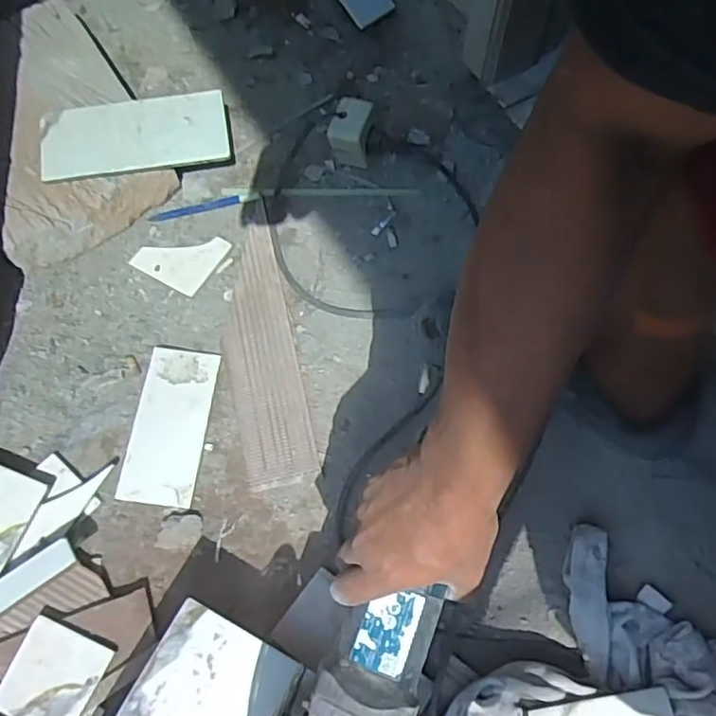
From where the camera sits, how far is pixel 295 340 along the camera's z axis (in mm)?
696

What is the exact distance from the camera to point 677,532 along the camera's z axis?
0.589m

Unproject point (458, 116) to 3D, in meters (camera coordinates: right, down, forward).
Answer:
(0.128, -0.306, 0.795)

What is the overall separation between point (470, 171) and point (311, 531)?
1.486 ft

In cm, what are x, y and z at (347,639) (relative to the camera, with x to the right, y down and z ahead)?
(-0.8, 20.0, 44.6)

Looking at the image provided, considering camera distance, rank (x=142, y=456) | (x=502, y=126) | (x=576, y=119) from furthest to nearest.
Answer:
(x=502, y=126), (x=142, y=456), (x=576, y=119)

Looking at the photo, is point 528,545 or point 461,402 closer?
point 461,402

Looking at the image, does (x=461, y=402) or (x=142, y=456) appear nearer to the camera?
(x=461, y=402)

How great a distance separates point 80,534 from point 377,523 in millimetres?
341

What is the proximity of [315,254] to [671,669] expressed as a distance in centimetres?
53.9

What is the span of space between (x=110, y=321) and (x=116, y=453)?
6.19 inches

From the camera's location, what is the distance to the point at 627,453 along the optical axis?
0.613m

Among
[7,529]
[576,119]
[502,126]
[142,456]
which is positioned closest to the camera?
[576,119]

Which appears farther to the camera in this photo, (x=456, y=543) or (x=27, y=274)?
(x=27, y=274)

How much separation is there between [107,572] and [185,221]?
0.407 metres

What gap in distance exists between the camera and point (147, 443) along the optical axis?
0.651m

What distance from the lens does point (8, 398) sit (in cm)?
64.6

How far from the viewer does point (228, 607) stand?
58.9cm

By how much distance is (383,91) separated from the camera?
83.4 centimetres

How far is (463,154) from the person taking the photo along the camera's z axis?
2.488ft

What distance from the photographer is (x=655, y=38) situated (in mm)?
209

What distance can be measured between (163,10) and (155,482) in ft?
2.206

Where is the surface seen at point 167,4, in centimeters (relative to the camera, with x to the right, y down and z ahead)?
(-27.2, -50.4, 89.4)
